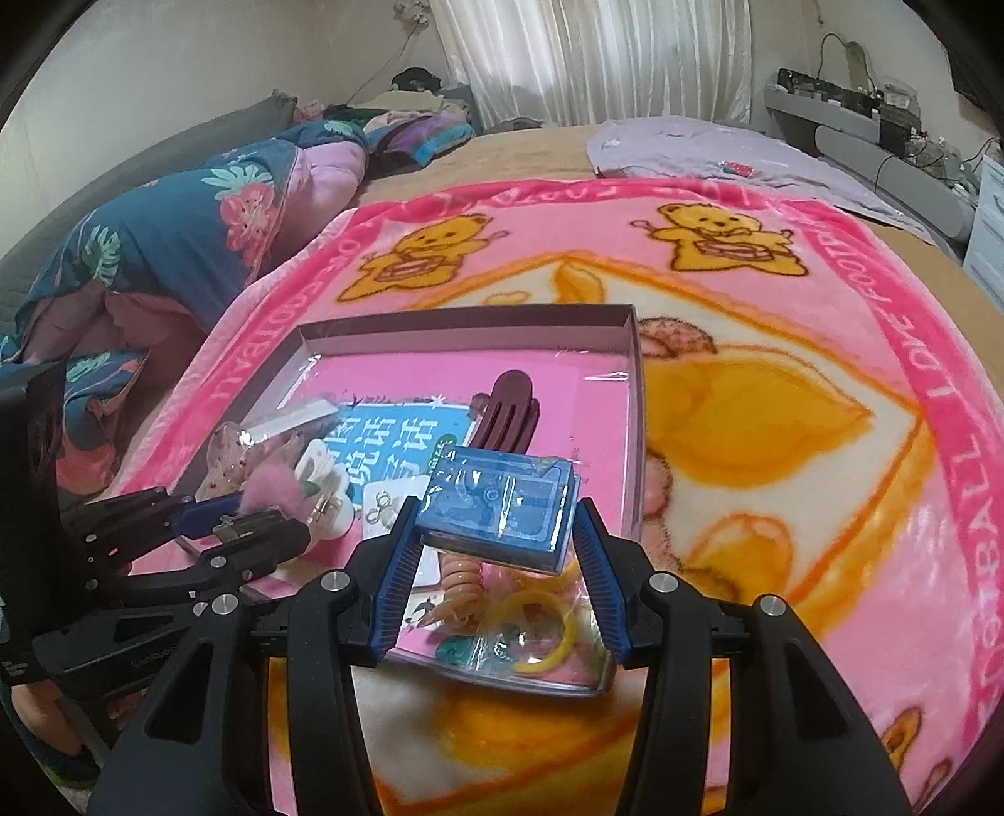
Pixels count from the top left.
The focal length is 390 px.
I'm about to grab the small blue case. How wide is it, in cm? Just the number.
Answer: 4.2
the depth at the small blue case, in cm? Just the number.
Answer: 10.4
